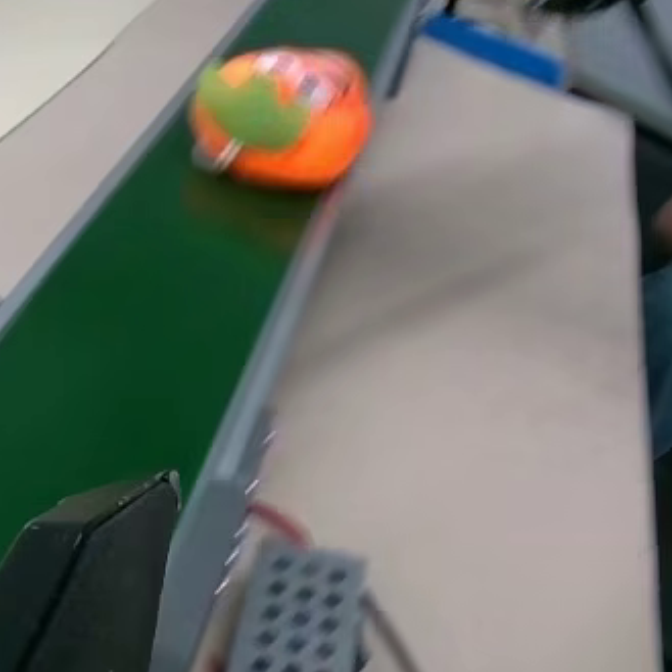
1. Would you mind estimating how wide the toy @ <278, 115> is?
8.3 centimetres.
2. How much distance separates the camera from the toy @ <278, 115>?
35.4 centimetres.
